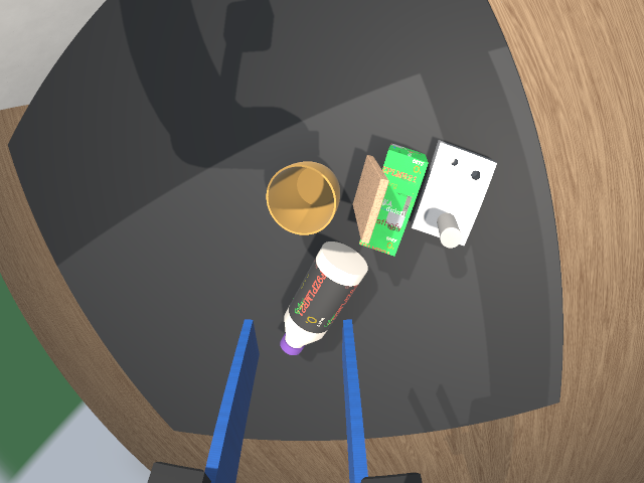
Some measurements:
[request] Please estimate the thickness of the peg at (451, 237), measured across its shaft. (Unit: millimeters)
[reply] 19
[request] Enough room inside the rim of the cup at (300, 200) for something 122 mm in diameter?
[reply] No.
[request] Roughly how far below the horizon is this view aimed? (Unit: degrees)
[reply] 62
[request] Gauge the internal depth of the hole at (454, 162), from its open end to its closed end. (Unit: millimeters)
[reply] 9
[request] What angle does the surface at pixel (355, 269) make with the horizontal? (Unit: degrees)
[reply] 90
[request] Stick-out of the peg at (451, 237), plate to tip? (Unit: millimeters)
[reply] 41
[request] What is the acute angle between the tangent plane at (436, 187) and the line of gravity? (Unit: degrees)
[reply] 90
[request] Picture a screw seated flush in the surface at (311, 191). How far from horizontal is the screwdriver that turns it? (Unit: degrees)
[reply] 90
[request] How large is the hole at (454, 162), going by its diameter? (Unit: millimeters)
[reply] 7
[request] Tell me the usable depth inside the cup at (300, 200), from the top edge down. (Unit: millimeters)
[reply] 56
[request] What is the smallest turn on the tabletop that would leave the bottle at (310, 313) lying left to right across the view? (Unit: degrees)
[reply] 64
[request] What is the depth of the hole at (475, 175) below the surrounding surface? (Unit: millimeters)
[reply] 15
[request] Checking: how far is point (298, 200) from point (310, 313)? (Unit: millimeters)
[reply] 122
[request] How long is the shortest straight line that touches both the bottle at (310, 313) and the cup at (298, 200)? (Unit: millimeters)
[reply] 26
